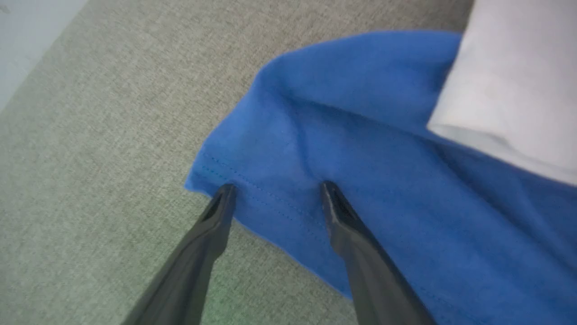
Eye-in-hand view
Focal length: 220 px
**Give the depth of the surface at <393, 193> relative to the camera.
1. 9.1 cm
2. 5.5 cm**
1

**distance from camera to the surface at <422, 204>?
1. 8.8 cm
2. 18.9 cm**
1

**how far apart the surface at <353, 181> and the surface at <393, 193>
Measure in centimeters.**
1.7 cm

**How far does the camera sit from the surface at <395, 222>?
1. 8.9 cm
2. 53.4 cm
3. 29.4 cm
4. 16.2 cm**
1

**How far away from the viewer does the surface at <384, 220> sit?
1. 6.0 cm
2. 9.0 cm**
2

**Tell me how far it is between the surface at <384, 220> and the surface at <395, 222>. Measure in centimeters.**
0.4 cm

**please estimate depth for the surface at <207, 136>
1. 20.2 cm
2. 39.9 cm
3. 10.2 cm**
3

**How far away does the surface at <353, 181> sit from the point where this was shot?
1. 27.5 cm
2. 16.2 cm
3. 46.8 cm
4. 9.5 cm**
4

